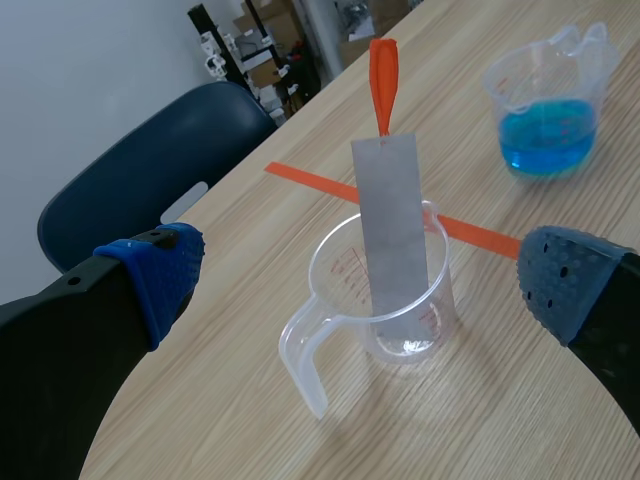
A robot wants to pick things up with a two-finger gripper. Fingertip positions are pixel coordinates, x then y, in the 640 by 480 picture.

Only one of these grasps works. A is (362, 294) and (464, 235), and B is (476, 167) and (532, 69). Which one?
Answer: A

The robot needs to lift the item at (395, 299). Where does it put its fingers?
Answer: [[349, 155], [406, 73]]

